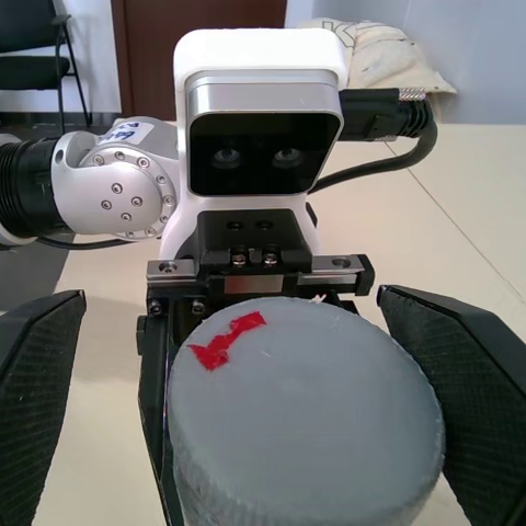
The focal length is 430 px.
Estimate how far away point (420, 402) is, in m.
0.077
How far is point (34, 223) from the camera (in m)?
0.234
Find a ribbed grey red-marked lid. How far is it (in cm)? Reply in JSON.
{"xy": [308, 424], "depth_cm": 7.2}
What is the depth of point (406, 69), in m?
1.002
